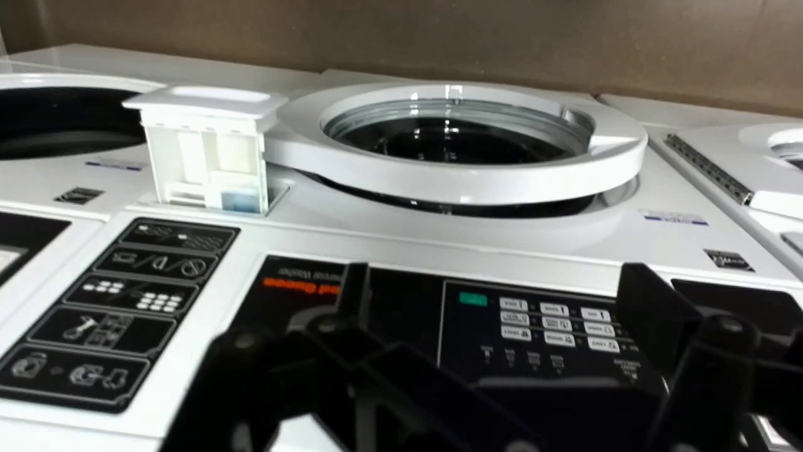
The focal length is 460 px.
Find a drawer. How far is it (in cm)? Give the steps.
Position in the image: (207, 157)
Opposite edges: (192, 204), (208, 87)
Size in the image = √((208 − 192)² + (204 − 87)²) = 118 px
Physical size ≈ 12.8 cm
Distance from the camera = focal length × physical size / size in the image = 460 × 12.8 / 118 = 49.9 cm
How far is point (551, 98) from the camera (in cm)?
80.9
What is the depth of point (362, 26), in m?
1.117
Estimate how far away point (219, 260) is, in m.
0.428
